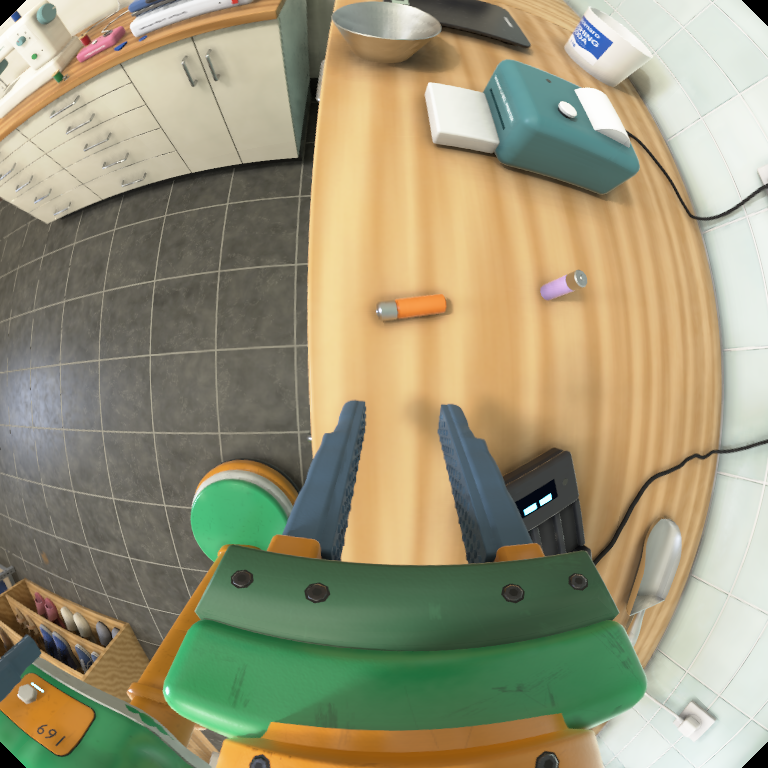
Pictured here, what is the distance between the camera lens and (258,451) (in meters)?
1.058

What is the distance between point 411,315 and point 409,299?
0.038 ft

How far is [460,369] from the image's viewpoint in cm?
23.4

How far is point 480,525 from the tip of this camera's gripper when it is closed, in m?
0.091

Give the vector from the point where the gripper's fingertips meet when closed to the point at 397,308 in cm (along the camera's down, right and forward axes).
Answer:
(-7.0, -0.1, 4.7)

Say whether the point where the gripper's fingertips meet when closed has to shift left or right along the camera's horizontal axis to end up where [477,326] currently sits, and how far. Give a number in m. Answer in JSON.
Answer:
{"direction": "right", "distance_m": 0.063}

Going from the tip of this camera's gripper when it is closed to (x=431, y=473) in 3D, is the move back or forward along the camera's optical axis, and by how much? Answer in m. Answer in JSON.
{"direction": "forward", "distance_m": 0.065}

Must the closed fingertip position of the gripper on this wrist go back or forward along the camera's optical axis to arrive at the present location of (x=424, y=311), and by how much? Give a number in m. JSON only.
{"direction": "forward", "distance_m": 0.052}

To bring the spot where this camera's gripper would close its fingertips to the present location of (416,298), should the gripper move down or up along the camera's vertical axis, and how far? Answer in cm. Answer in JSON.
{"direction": "up", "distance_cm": 7.8}

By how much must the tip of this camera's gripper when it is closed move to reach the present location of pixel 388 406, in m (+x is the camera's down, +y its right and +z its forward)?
(-0.001, -0.007, 0.061)

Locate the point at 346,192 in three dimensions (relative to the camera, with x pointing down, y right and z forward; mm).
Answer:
(-154, -30, 222)

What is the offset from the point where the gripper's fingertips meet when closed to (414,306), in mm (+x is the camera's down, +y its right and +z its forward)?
(-71, 11, 48)

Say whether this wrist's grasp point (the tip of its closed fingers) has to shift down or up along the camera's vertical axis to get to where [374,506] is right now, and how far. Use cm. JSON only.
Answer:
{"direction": "down", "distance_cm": 7.5}

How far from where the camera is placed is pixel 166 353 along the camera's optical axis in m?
1.007

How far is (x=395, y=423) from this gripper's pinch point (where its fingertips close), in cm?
6.2

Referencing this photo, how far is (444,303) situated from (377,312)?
0.048m

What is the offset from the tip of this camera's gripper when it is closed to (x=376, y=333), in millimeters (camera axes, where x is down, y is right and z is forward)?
(-54, -15, 59)

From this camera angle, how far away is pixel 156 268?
3.254ft

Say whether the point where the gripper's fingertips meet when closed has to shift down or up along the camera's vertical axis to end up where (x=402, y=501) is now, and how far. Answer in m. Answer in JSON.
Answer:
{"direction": "down", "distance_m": 0.072}
